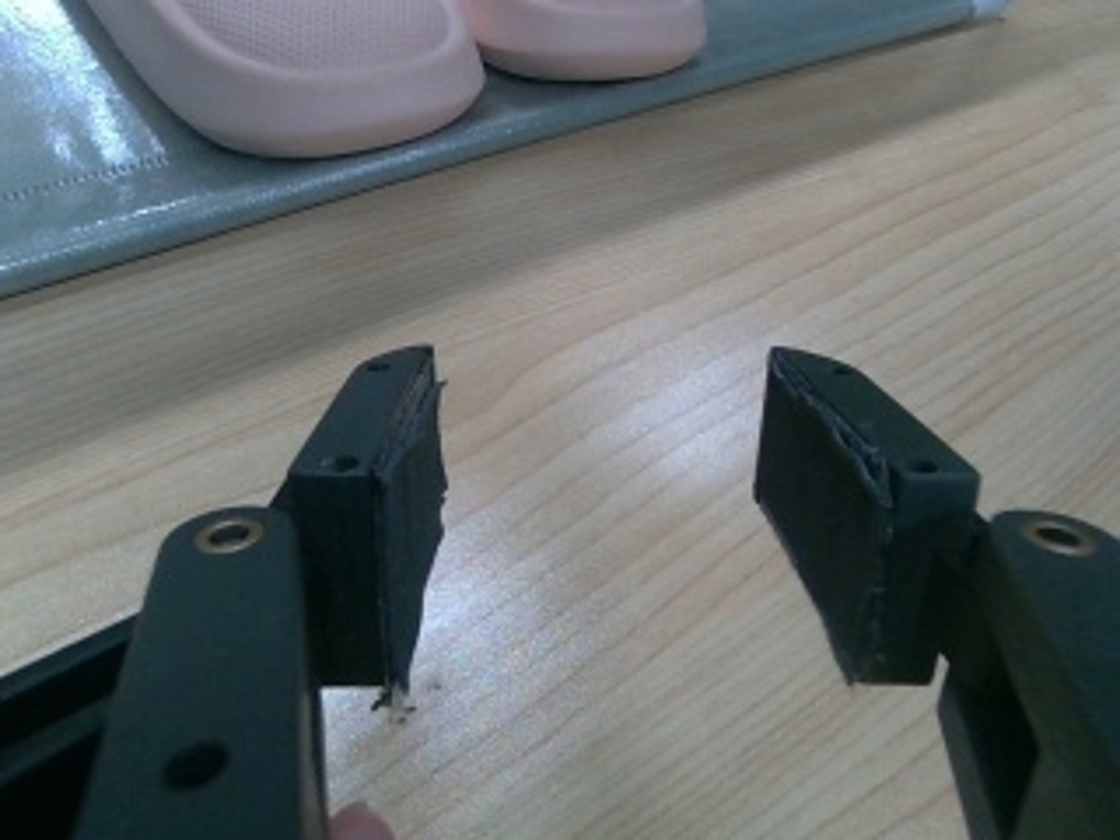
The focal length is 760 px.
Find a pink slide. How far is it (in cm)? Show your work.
Pixel: (299, 78)
Edges: (145, 78), (481, 78)
Apparent span = 481 − 145 = 336 px
True span ≈ 8.6 cm
Depth = focal length × true span ÷ apparent span = 760 × 8.6 ÷ 336 = 19.5 cm
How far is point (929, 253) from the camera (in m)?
0.242
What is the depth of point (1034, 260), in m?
0.252
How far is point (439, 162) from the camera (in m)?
0.215
